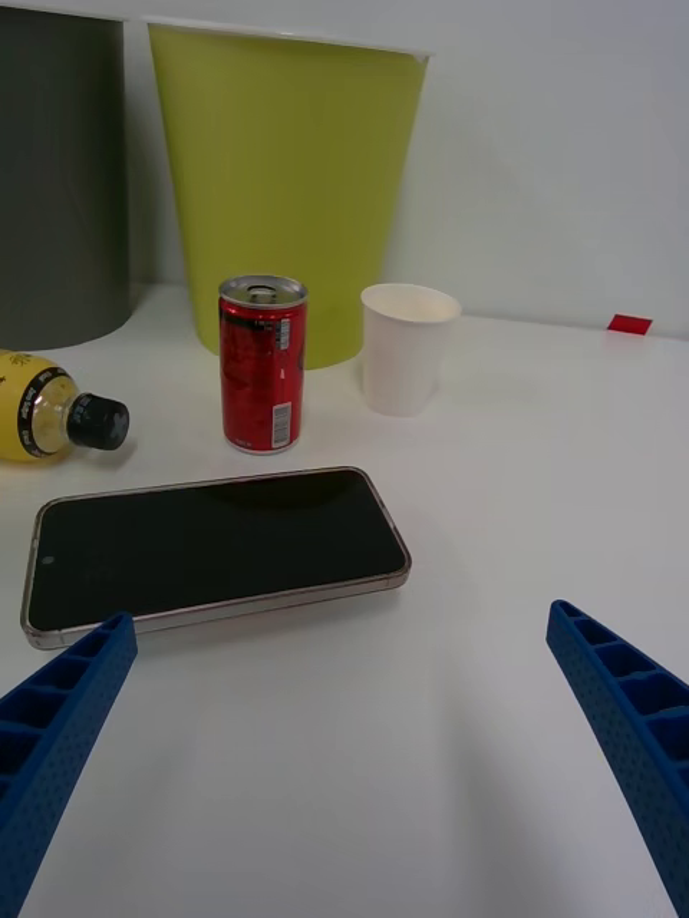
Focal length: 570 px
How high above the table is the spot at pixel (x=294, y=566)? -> Measured up from the table, the spot at pixel (x=294, y=566) is at 3.6 cm.
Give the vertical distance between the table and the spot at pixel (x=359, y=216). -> Relative to the table, the height of the spot at pixel (x=359, y=216) is 12.4 cm.
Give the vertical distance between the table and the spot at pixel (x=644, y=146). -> Relative to the table, the height of the spot at pixel (x=644, y=146) is 17.8 cm.
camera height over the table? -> The lens's height over the table is 22.4 cm.
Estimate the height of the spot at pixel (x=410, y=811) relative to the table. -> The spot at pixel (x=410, y=811) is 0.0 cm above the table.
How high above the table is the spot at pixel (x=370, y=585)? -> The spot at pixel (x=370, y=585) is 2.9 cm above the table.
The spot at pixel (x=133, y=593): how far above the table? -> Relative to the table, the height of the spot at pixel (x=133, y=593) is 3.3 cm.
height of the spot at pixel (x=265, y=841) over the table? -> Relative to the table, the height of the spot at pixel (x=265, y=841) is 0.0 cm.
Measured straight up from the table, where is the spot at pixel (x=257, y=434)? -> Measured up from the table, the spot at pixel (x=257, y=434) is at 1.6 cm.
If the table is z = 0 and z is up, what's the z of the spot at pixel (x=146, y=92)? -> The spot at pixel (x=146, y=92) is 17.7 cm above the table.
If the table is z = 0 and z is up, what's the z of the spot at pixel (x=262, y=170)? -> Relative to the table, the height of the spot at pixel (x=262, y=170) is 15.3 cm.
